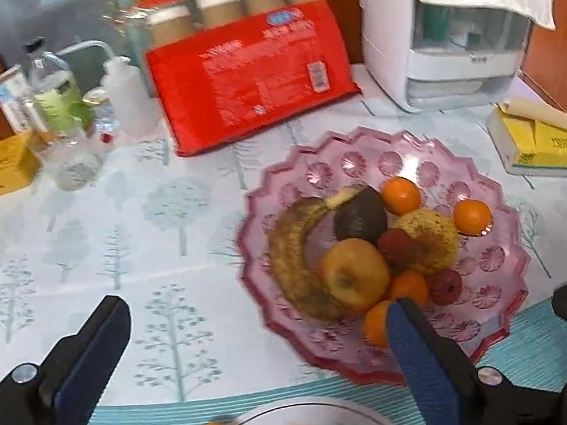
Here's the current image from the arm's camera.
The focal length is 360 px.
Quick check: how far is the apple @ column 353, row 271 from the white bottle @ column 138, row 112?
0.410 m
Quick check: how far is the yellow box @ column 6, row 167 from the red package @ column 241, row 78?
0.405 m
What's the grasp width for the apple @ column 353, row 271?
0.052 m
